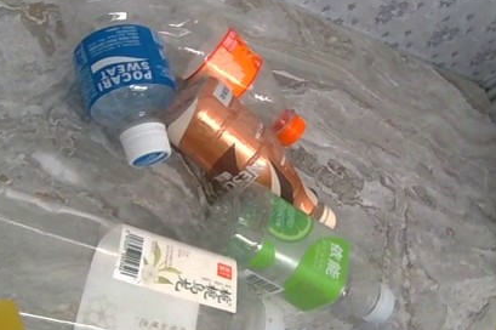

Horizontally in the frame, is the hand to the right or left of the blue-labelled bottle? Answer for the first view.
right

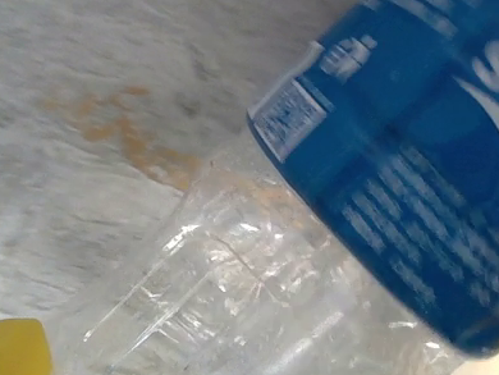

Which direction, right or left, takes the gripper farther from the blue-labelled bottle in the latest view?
left

